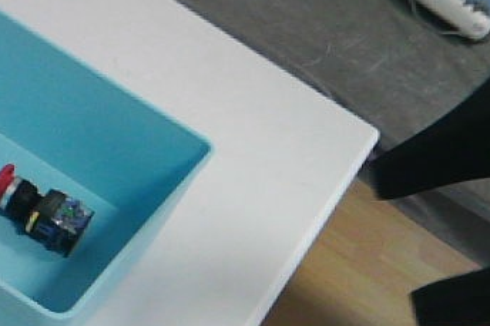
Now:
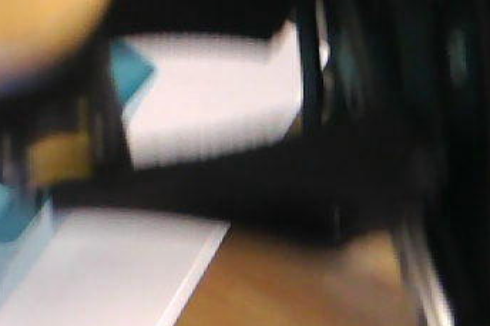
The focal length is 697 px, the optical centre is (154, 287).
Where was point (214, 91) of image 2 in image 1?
[264, 173]
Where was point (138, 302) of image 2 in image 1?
out of view
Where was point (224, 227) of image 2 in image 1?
moved
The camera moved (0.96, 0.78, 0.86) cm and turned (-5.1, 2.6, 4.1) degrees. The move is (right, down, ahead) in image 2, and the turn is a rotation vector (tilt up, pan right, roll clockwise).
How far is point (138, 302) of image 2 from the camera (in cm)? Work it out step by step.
Match in image 1: out of view, so can't triangulate
Depth by eye: about 50.5 cm
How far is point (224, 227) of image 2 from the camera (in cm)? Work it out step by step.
Match in image 1: it moved, so can't triangulate
Depth by eye: about 15.1 cm
